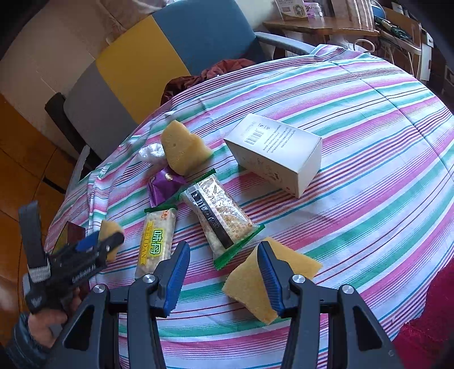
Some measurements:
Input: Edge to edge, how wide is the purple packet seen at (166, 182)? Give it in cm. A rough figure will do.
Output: 4 cm
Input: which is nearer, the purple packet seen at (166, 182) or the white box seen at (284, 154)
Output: the white box
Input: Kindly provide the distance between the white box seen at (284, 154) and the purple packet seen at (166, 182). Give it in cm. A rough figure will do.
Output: 16 cm
